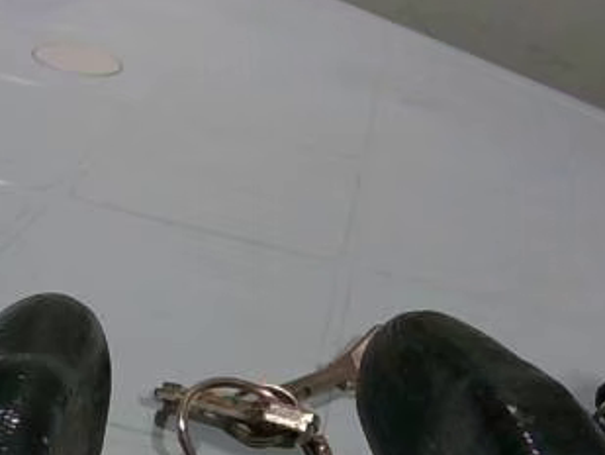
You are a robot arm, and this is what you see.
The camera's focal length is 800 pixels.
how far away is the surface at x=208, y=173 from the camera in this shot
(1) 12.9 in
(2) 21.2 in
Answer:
(1) 12.9 in
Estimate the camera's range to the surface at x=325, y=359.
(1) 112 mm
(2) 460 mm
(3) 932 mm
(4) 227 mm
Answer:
(4) 227 mm
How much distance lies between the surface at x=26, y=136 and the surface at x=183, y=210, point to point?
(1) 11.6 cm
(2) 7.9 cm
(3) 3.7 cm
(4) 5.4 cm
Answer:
(2) 7.9 cm
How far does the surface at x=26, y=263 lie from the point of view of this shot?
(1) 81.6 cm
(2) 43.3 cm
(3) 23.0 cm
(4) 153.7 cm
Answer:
(3) 23.0 cm
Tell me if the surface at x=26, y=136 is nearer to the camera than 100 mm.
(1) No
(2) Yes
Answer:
(1) No
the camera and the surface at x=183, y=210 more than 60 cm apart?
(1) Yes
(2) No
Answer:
(2) No
